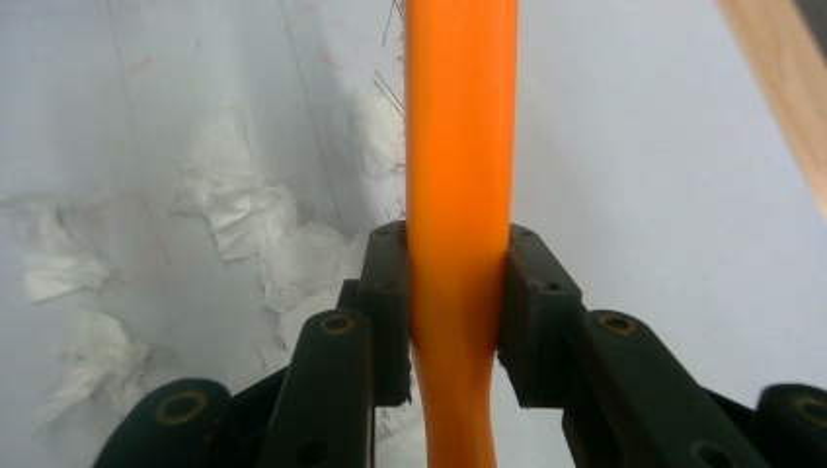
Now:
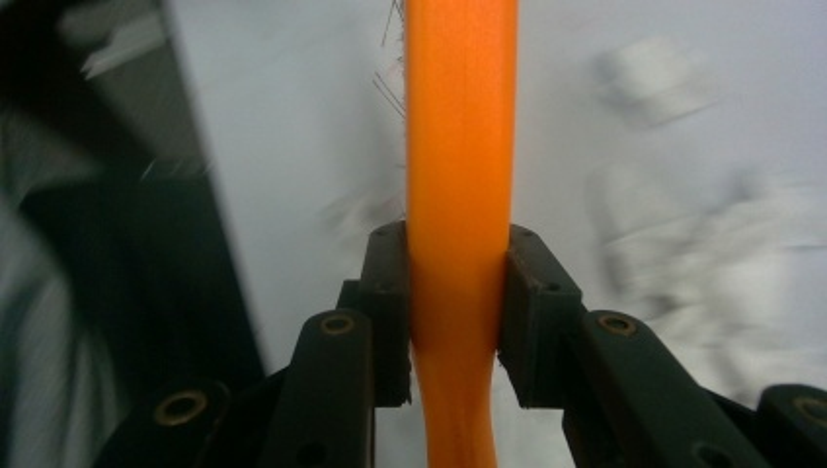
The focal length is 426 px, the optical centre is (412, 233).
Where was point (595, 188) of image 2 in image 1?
[321, 223]
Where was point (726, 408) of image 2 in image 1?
on the gripper
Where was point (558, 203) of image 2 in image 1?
[282, 232]
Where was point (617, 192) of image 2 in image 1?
[339, 230]
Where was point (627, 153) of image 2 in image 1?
[358, 195]
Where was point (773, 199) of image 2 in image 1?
hidden
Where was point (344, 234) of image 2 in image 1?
[43, 228]
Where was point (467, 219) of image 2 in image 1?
moved
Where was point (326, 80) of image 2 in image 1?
[67, 53]
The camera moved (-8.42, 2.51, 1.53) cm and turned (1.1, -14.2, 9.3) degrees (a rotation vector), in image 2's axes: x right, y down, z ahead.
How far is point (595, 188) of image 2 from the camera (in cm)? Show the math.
Same point in image 1: (321, 223)
Lens distortion: small
With the camera's turn undone = (321, 223) rotated by (-1.1, 14.2, -9.3) degrees = (428, 237)
Shift in x = 428 - 595 = -167 px
Pixels from centre = 428 - 412 = 16 px
Depth = (focal length * move right - pixels from centre * move ahead) / shift = (426 * (-8.42) - 16 * 1.53) / (-167) = (-3586.92 - 24.48) / (-167) = -3611.4 / (-167) = 21.6 cm
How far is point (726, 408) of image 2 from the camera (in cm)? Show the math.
Same point in image 1: it moves with the camera, so can't triangulate
Depth ~ 6.2 cm
